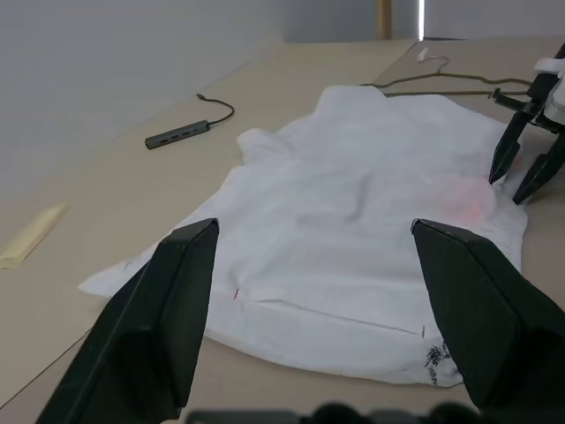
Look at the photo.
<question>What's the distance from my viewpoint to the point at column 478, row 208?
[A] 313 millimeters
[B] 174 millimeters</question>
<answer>A</answer>
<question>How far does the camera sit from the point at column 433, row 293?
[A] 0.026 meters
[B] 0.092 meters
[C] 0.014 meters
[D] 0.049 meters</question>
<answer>B</answer>
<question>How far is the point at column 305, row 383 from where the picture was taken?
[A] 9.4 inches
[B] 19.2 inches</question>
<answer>A</answer>
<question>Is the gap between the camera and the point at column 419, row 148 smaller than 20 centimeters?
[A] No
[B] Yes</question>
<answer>A</answer>
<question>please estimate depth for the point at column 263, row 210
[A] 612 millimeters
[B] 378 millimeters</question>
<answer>B</answer>
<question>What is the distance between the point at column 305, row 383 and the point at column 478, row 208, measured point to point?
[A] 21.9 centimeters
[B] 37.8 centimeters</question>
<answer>A</answer>
